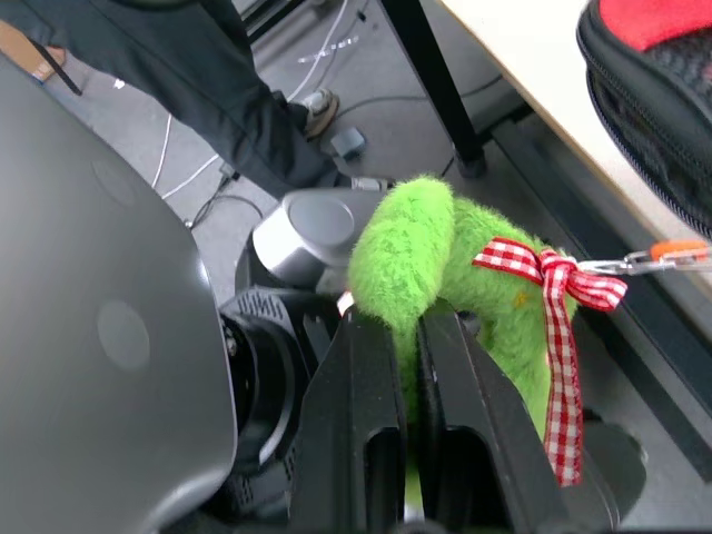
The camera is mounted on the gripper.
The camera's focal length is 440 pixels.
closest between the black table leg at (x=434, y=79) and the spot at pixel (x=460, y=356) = The spot at pixel (x=460, y=356)
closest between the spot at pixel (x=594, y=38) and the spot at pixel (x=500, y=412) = The spot at pixel (x=500, y=412)
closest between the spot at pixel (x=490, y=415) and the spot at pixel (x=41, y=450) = The spot at pixel (x=490, y=415)
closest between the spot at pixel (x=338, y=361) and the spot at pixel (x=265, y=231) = The spot at pixel (x=338, y=361)
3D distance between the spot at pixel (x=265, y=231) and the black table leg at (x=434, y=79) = 58 centimeters
